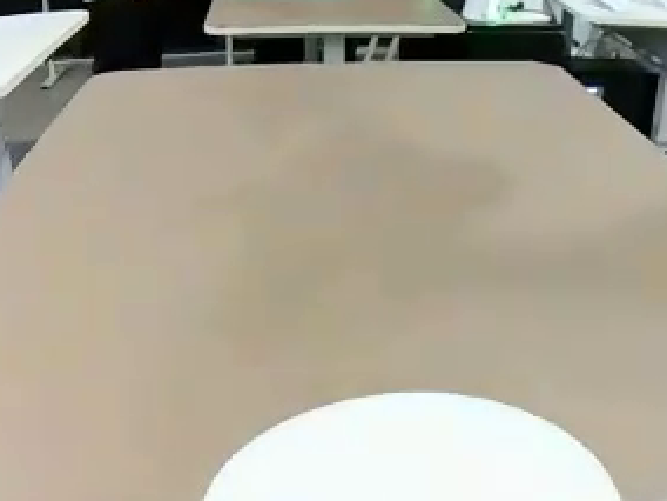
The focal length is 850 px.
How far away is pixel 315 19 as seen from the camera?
76.78 inches

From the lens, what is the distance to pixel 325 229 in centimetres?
59.9

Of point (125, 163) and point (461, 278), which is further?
point (125, 163)

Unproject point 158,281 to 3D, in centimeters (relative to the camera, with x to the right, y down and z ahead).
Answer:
(-11.2, 1.9, 53.5)

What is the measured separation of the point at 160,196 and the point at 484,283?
10.92 inches

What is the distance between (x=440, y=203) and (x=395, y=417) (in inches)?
20.65

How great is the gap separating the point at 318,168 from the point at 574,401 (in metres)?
0.358

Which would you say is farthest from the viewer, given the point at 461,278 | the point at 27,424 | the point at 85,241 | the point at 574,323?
the point at 85,241

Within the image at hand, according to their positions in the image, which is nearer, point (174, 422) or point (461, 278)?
point (174, 422)

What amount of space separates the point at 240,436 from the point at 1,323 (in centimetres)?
18.6

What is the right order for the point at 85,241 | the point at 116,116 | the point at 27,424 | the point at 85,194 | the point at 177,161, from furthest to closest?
the point at 116,116 > the point at 177,161 > the point at 85,194 > the point at 85,241 > the point at 27,424

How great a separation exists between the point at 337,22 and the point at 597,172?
1.324m

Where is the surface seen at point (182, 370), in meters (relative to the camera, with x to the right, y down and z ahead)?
(-0.080, 0.063, 0.442)

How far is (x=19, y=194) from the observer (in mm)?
672

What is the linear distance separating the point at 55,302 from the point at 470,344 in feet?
0.831

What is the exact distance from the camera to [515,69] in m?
1.022

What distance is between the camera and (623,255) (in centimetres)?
55.5

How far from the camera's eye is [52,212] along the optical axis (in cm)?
64.0

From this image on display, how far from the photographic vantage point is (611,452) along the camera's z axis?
373 millimetres

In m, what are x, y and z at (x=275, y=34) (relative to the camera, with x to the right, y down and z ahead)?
(-0.134, -0.483, 1.867)

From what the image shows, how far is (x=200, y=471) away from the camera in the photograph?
1.214 ft

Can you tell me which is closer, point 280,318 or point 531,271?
point 280,318

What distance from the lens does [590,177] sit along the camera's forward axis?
2.260ft
